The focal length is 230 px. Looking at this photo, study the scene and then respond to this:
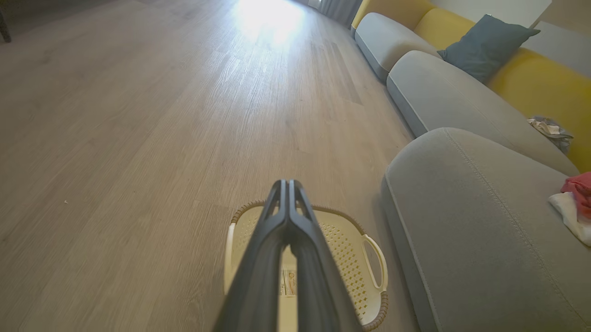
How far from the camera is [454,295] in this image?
0.431 meters

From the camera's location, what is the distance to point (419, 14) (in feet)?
7.591

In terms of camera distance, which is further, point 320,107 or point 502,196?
point 320,107

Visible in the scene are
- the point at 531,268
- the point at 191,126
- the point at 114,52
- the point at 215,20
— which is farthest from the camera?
the point at 215,20

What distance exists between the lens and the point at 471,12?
6.954 ft

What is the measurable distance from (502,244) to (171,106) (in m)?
0.936

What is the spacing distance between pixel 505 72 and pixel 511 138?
2.967 ft

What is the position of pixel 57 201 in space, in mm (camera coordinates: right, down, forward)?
(-499, 88, 458)

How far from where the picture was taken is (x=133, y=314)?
38.1 cm

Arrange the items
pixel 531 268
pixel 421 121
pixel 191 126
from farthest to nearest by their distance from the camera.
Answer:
pixel 421 121 → pixel 191 126 → pixel 531 268

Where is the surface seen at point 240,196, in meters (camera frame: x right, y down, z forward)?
(-0.146, 0.101, 0.624)

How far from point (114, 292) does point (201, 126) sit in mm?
501

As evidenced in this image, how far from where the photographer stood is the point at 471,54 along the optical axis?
150.7cm

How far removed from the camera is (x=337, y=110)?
1.192m

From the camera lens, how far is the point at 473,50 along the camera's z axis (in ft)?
4.912

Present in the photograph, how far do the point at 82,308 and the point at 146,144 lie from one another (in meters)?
0.404

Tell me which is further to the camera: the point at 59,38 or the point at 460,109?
the point at 460,109

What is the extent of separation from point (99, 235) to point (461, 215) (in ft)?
2.460

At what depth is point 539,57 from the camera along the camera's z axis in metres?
1.250

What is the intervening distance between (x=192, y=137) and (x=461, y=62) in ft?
5.914

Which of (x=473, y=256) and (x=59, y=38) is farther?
(x=59, y=38)

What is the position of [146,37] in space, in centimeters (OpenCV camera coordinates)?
(-67.3, -56.2, 101.1)

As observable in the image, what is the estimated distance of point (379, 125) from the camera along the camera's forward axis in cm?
125.7
